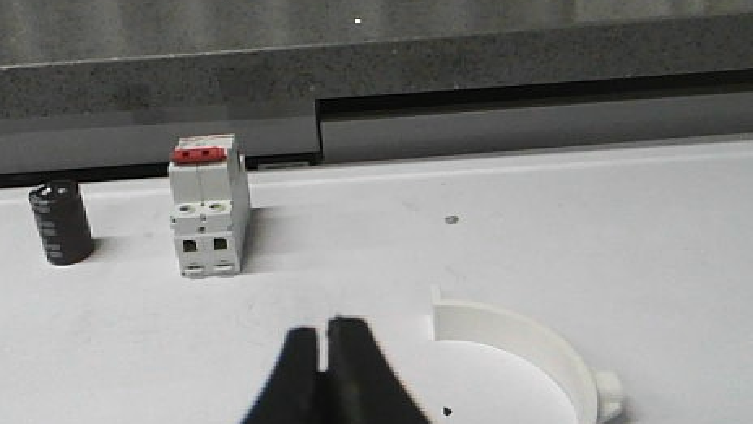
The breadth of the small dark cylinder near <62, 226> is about 0.028 meters.
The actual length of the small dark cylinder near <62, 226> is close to 0.052 meters.
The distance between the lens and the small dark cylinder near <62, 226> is 0.487 meters.
